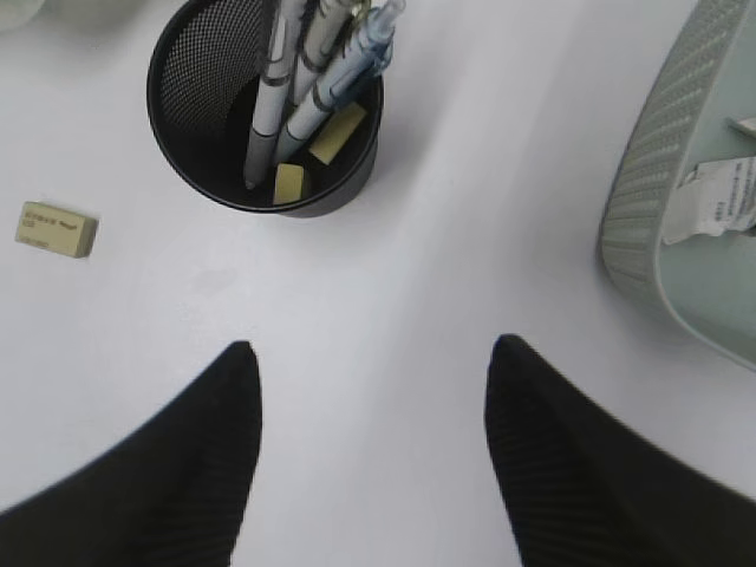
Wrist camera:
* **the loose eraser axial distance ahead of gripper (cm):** 17.9
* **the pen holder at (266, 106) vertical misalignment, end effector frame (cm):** up 3.3
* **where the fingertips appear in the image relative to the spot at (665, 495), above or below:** above
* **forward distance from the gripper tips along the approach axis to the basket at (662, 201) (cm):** 10.4
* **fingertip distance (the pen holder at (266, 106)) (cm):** 14.9
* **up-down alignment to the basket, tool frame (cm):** up 0.4
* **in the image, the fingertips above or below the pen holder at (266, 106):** below
